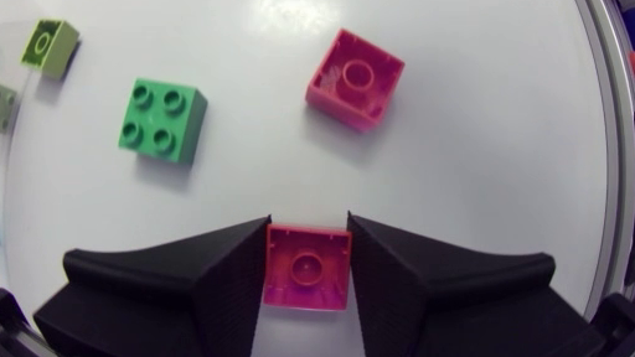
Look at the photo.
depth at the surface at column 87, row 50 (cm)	11.1
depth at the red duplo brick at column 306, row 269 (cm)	10.2
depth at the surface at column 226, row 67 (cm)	12.2
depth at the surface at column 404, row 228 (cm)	13.1
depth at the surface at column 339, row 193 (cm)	12.7
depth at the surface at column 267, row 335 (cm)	12.2
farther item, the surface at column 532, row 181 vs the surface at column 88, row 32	surface at column 532, row 181
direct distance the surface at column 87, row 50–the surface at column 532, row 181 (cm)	28.7
